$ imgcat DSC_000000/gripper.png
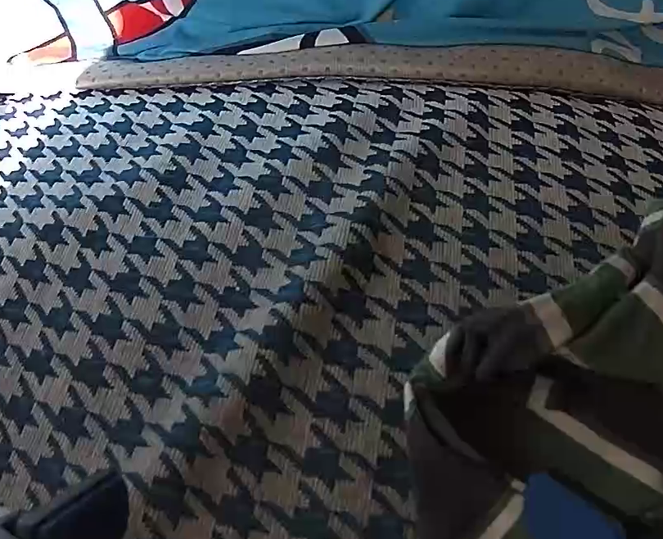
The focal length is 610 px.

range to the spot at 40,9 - 38.1 cm
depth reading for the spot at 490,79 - 33.5 cm
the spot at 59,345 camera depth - 23.0 cm
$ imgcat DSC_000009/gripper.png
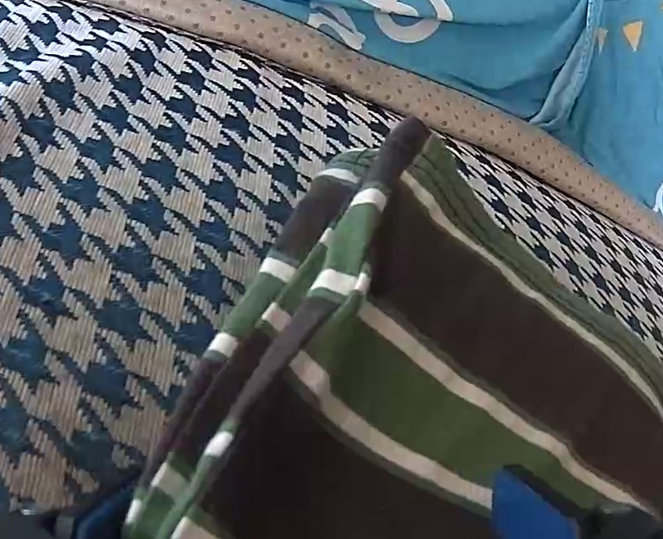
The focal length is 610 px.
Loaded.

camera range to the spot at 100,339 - 17.1 cm
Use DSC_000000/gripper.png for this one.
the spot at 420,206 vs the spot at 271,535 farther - the spot at 420,206
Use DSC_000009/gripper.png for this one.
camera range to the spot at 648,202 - 44.5 cm
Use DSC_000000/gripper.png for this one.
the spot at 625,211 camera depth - 26.6 cm
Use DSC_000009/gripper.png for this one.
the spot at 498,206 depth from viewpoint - 32.6 cm
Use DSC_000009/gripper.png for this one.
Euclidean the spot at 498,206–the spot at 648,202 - 20.4 cm
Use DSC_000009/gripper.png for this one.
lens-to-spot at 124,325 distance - 17.8 cm
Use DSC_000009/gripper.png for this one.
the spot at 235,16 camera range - 29.5 cm
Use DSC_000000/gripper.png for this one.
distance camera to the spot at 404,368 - 21.9 cm
